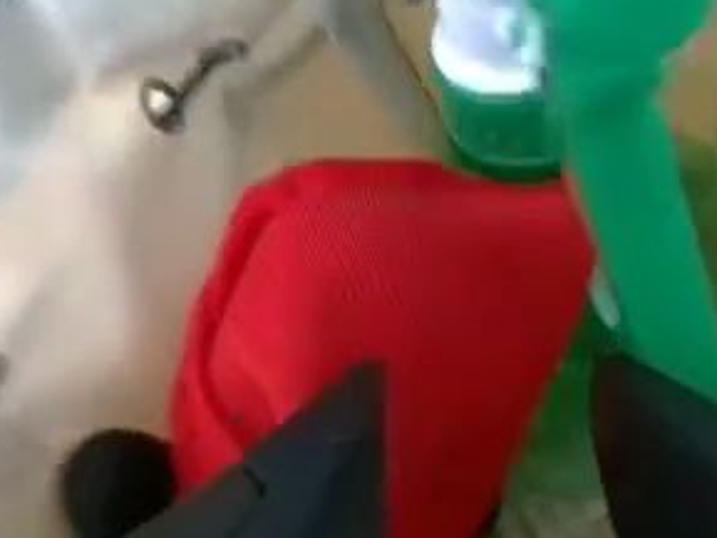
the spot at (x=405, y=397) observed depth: 12.0 centimeters.
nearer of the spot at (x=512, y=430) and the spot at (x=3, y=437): The spot at (x=512, y=430).
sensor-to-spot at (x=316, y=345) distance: 11.8 centimeters.
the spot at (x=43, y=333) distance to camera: 15.7 centimeters.
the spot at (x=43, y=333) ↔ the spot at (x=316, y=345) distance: 6.7 centimeters.
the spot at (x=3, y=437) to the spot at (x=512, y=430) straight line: 9.4 centimeters.
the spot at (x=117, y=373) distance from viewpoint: 16.8 centimeters.
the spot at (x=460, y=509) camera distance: 12.9 centimeters.
